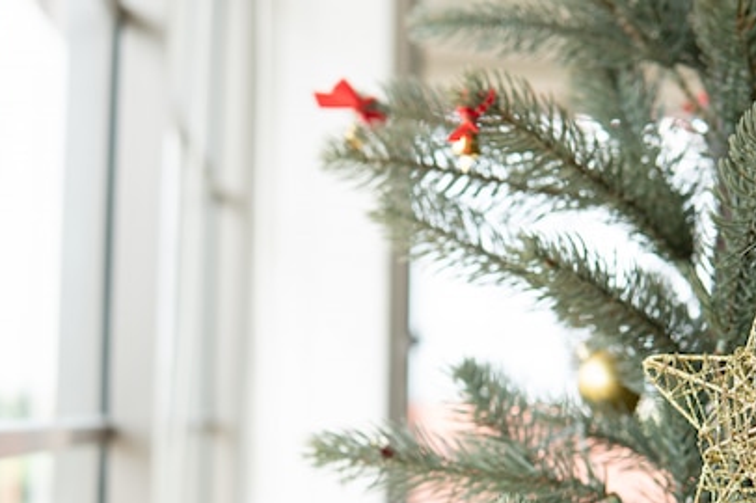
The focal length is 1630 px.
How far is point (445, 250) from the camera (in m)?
0.831
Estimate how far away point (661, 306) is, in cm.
78.2
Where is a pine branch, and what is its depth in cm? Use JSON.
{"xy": [516, 170], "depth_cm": 81.1}
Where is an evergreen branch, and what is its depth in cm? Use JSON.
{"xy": [455, 466], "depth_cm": 81.3}
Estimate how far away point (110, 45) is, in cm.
110.5
